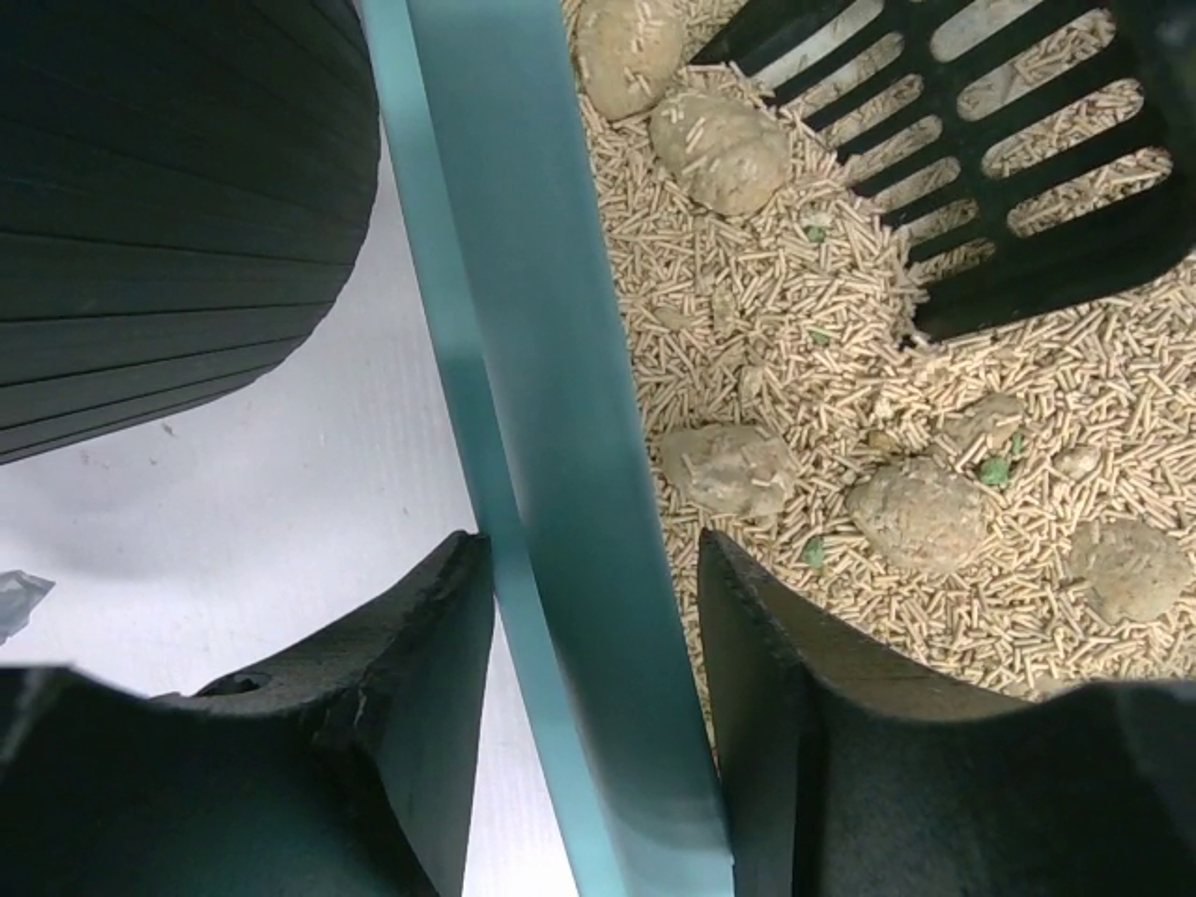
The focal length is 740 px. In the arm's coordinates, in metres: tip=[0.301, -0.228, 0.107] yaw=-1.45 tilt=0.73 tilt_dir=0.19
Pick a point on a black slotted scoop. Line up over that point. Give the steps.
Black slotted scoop: at (1114, 247)
Where the gripper would land: (619, 471)
Offset right in the picture ≈ 0.111 m
Offset up in the picture ≈ 0.062 m
Picture right, in the arm's axes = (cos(yaw), sin(yaw)) = (cos(-1.45), sin(-1.45)) = (0.121, -0.993)
Picture up, in the arm's axes = (-sin(yaw), cos(yaw)) = (0.993, 0.121)
Move = offset right × picture right + offset up × picture up = 0.111 × (0.121, -0.993) + 0.062 × (0.993, 0.121) = (0.075, -0.103) m
New position = tip + move = (0.301, -0.228) + (0.075, -0.103) = (0.376, -0.331) m
Length of the move = √(0.075² + (-0.103)²) = 0.127 m
Lined up to begin with (within 0.02 m)? 0.127 ≥ 0.02, so no
